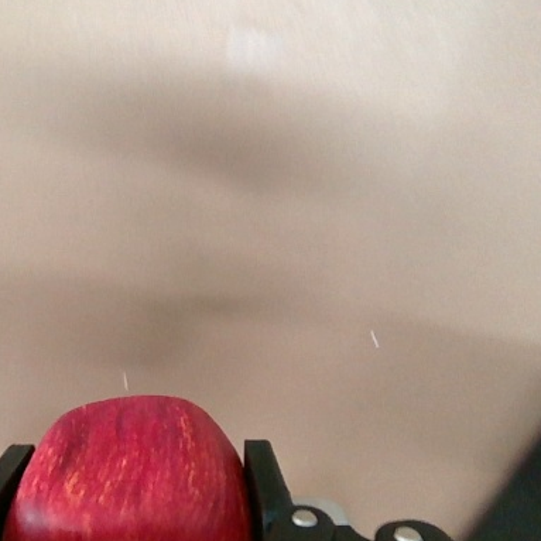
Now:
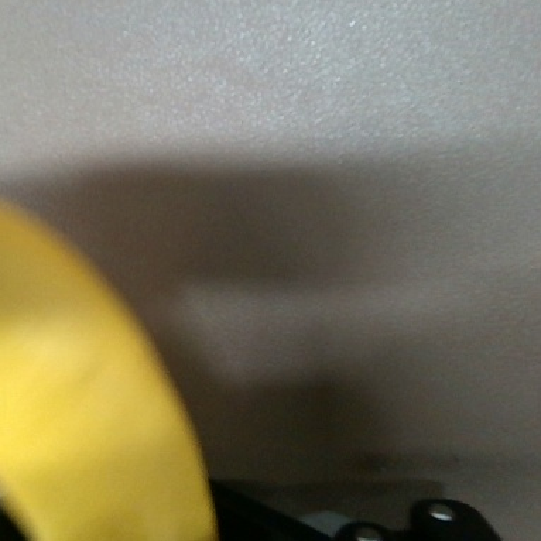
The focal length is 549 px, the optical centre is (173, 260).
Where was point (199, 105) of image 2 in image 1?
[5, 22]
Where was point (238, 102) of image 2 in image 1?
[21, 28]
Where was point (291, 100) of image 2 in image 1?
[42, 36]
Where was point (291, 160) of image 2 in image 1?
[37, 61]
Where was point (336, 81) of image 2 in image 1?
[61, 34]
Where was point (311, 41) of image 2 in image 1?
[55, 14]
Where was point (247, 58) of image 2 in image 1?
[29, 10]
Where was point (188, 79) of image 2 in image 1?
[3, 9]
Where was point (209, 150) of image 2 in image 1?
[5, 44]
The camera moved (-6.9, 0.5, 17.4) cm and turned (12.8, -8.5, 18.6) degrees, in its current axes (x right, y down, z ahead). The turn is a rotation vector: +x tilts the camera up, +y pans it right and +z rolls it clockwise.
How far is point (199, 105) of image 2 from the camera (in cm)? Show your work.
In image 1: (5, 22)
Lens distortion: small
Without the rotation = (5, 22) rotated by (-12.8, 8.5, -18.6) degrees = (55, 207)
Disparity in x = 55 - 199 = -144 px
Pixels from centre = 55 - 173 = -118 px
Depth = (focal length * move right - pixels from centre * move ahead) / disparity = (549 * (-6.9) - (-118) * 17.4) / (-144) = (-3788.1 - (-2053.2)) / (-144) = -1734.9 / (-144) = 12.0 cm
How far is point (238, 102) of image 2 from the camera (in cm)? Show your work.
In image 1: (21, 28)
Lens distortion: small
Without the rotation = (21, 28) rotated by (-12.8, 8.5, -18.6) degrees = (70, 207)
Disparity in x = 70 - 238 = -168 px
Pixels from centre = 70 - 173 = -103 px
Depth = (focal length * move right - pixels from centre * move ahead) / disparity = (549 * (-6.9) - (-103) * 17.4) / (-168) = (-3788.1 - (-1792.2)) / (-168) = -1995.9 / (-168) = 11.9 cm
